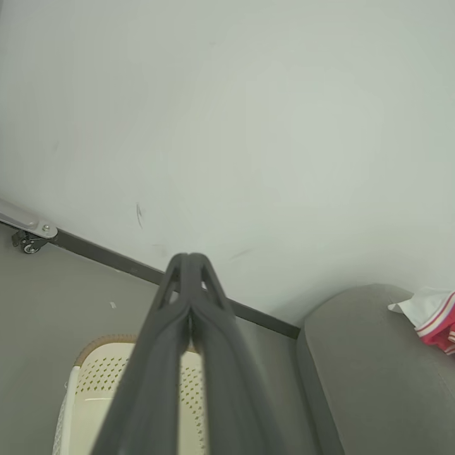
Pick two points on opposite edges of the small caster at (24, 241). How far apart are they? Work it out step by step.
True size ≈ 6.1 cm
Edges: (11, 237), (40, 247)
Apparent size = √((40 - 11)² + (247 - 237)²) = 31 px
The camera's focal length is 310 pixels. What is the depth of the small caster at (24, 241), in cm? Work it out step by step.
Depth = focal length · true size / apparent size = 310 · 6.1 / 31 = 61.0 cm
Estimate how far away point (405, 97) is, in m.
0.526
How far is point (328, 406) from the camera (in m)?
0.639
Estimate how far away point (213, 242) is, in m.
0.716
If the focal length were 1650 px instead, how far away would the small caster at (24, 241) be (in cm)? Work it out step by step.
Depth = focal length · true size / apparent size = 1650 · 6.1 / 31 = 324.7 cm
